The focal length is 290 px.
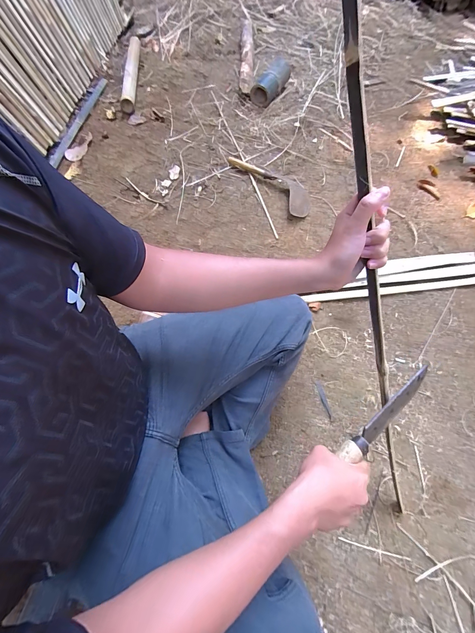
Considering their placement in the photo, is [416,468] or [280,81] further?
[280,81]

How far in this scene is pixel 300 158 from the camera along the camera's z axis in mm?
1163

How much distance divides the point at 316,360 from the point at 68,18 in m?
1.851

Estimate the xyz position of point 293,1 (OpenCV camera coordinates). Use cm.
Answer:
(34.5, -194.2, 176.6)

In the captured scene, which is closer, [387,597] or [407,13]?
[387,597]

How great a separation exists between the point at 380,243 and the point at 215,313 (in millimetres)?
326

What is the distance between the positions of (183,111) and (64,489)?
59.47 inches

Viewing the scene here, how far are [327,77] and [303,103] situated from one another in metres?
0.238

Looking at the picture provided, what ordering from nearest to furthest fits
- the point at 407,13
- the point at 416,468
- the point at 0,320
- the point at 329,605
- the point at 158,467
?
1. the point at 0,320
2. the point at 158,467
3. the point at 329,605
4. the point at 416,468
5. the point at 407,13

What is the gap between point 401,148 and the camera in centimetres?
122.6

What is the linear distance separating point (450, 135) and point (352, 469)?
1.495 meters

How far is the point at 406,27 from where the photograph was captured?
1.711 metres

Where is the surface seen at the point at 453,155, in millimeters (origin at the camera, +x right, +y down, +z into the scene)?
(894, -665, 1184)

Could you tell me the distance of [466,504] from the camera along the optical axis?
65.9 cm

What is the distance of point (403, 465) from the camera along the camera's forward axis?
2.279 ft

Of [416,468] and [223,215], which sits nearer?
[416,468]

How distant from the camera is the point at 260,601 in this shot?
1.233 feet

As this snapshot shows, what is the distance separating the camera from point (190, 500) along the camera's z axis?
18.32 inches

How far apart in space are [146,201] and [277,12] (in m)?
1.648

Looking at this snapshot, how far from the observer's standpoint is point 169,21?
5.605 ft

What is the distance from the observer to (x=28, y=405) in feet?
0.675

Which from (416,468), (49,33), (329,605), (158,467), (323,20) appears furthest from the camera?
(323,20)

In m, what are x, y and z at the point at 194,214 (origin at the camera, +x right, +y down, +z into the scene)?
(-0.154, -0.366, 1.030)
